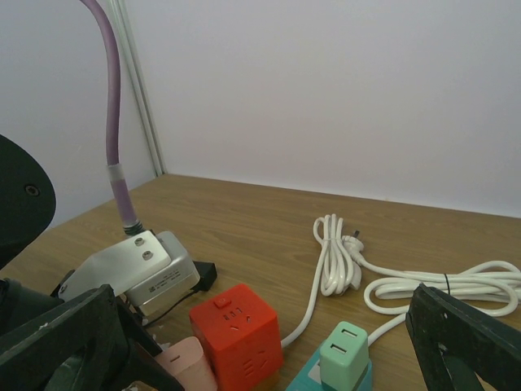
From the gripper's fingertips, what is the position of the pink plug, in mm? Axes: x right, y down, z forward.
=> (-60, 93, 137)
